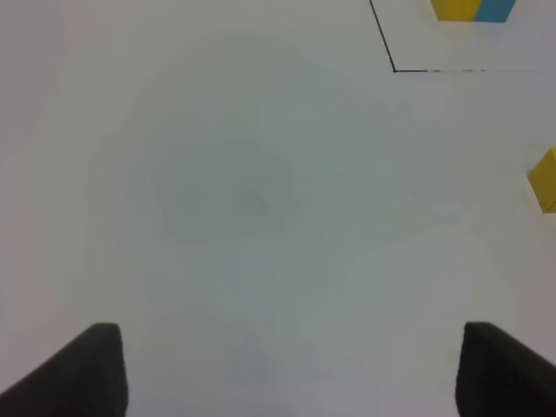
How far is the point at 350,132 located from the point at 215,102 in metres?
0.126

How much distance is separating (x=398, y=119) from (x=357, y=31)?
0.124 metres

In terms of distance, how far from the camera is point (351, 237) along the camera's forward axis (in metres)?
0.410

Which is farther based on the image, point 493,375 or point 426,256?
point 426,256

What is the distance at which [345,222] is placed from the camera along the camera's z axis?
1.368 feet

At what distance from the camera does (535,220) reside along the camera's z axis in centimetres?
43.1

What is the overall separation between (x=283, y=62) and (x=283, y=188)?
153 millimetres

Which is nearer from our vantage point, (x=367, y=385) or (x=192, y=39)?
(x=367, y=385)

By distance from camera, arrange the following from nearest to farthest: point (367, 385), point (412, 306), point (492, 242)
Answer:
point (367, 385)
point (412, 306)
point (492, 242)

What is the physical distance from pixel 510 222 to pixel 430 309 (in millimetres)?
109

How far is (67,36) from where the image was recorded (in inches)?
20.35

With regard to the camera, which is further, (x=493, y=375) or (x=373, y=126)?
(x=373, y=126)

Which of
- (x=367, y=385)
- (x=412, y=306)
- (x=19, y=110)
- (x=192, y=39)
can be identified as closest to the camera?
(x=367, y=385)

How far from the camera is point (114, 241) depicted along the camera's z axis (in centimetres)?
39.3

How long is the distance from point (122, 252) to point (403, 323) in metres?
0.208

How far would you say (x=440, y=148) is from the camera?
469mm

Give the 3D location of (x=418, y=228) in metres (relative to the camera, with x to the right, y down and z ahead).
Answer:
(0.112, 0.018, 0.419)

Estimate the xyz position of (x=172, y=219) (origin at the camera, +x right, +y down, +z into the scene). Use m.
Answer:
(-0.080, 0.011, 0.407)

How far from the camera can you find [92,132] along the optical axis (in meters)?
0.451

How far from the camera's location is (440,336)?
0.369 m

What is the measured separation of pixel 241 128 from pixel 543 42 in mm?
340

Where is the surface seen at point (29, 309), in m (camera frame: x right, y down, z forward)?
(-0.166, 0.070, 0.358)

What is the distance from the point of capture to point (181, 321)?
361 millimetres
